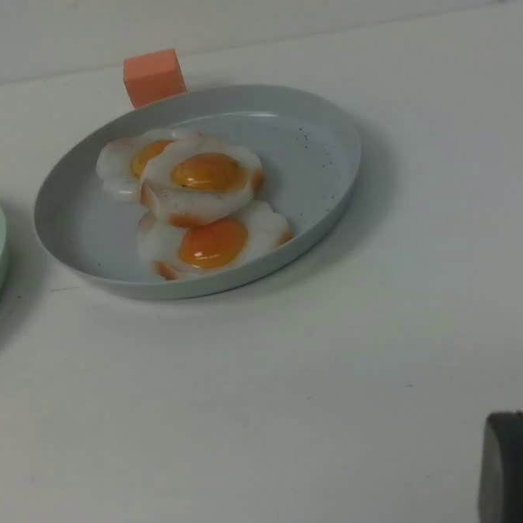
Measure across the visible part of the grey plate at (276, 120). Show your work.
Actual size ≈ 18.6 cm
Edges: (43, 245), (359, 140)
Size in the image = sqrt((359 - 43)^2 + (245 - 140)^2) = 333 px
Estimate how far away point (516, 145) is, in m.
0.405
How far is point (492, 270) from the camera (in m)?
0.337
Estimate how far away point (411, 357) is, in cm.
30.7
